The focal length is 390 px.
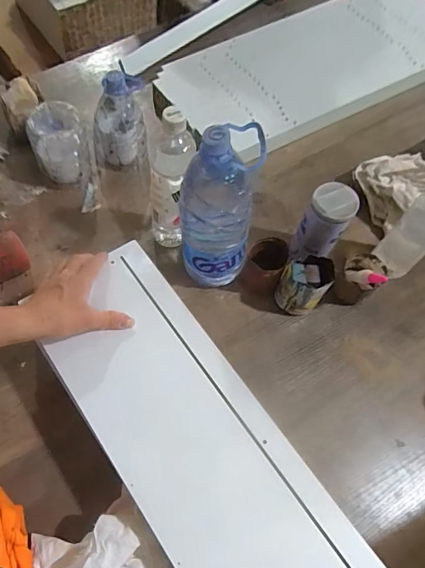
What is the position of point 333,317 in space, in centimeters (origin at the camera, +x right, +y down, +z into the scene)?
(19.4, 6.4, 67.2)

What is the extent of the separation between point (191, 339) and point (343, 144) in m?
0.561

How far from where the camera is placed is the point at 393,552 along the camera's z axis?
49.0 centimetres

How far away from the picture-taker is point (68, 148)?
69.7 centimetres

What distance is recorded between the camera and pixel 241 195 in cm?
56.4

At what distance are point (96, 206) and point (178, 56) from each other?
409 millimetres

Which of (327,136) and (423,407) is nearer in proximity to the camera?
(423,407)

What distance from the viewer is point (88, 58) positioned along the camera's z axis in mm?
907

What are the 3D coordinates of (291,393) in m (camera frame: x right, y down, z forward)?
(0.119, 0.172, 0.592)

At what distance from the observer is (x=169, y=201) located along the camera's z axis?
2.005 feet

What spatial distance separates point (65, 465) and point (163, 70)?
78.5 cm

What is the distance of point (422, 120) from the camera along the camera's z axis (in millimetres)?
949

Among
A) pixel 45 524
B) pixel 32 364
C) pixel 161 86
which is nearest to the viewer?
pixel 45 524

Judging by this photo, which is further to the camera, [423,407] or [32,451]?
[423,407]

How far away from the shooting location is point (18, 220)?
688 millimetres

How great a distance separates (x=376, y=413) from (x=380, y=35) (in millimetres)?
811

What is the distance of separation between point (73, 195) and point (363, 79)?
2.111ft

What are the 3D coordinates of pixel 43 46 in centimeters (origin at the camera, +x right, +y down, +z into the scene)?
(-77.9, -103.0, 192.8)

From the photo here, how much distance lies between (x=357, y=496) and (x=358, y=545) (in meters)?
0.113

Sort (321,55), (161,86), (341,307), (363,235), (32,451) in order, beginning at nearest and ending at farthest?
1. (32,451)
2. (341,307)
3. (363,235)
4. (161,86)
5. (321,55)

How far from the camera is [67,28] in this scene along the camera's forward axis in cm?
178.2

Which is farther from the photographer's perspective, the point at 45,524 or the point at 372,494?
the point at 372,494

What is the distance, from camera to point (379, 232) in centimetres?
78.1
